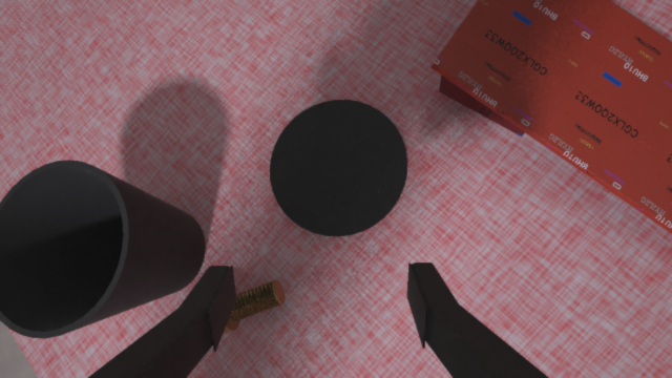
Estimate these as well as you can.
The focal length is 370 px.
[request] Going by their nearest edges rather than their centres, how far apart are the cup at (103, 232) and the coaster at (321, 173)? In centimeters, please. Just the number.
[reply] 5.7
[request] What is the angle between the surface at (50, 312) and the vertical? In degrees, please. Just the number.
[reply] 9
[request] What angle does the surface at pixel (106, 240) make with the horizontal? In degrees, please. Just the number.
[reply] 81
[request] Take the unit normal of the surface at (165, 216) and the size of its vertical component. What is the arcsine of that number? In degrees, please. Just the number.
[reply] 9
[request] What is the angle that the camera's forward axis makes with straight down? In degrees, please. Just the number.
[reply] 16
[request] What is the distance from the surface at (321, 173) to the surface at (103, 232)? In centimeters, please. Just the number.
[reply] 15.0
